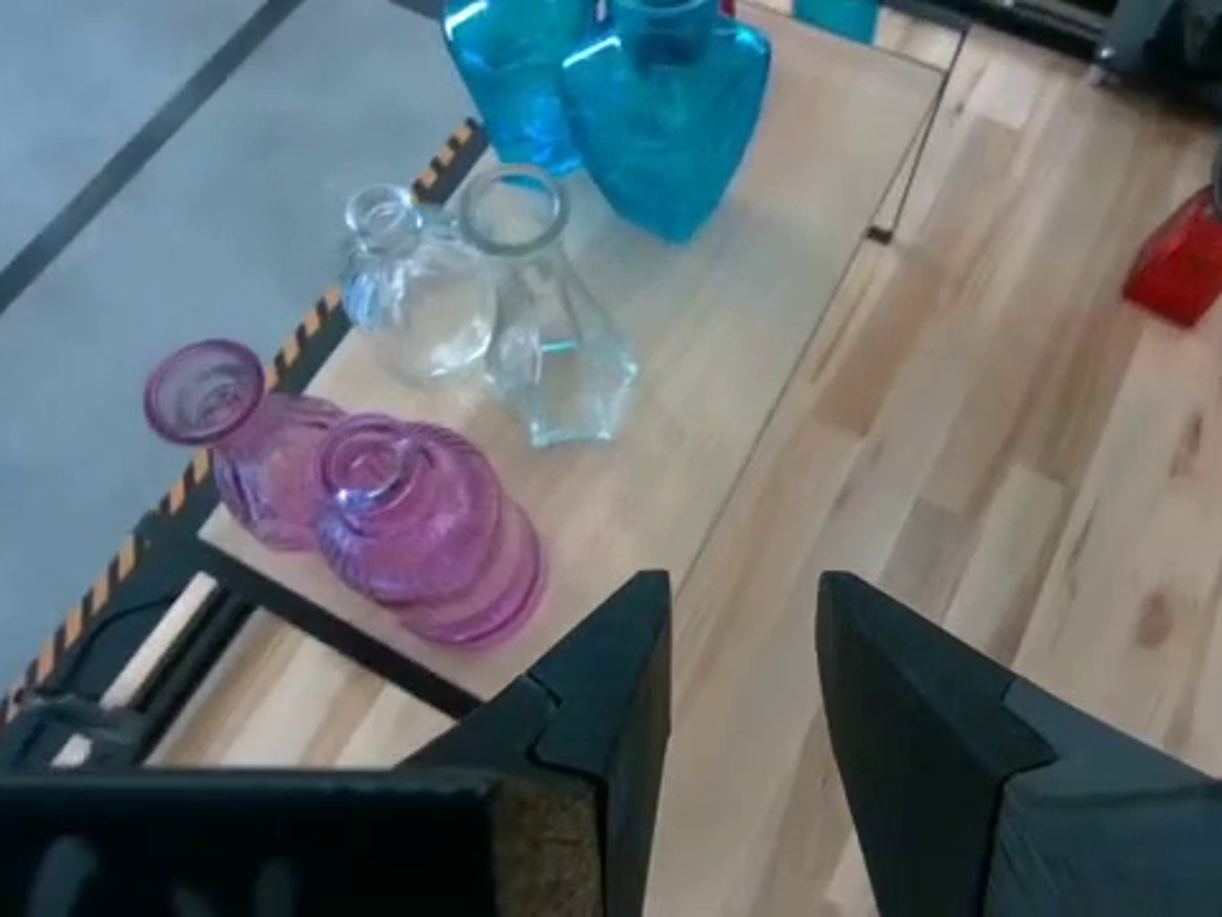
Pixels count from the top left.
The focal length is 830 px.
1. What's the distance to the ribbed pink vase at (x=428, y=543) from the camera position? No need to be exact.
25 centimeters
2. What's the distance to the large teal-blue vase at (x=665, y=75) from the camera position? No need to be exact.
33 centimeters
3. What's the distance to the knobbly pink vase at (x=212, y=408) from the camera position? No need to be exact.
25 centimeters
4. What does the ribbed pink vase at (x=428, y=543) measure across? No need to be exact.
6 centimeters
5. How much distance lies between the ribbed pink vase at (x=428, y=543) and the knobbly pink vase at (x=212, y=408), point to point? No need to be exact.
8 centimeters
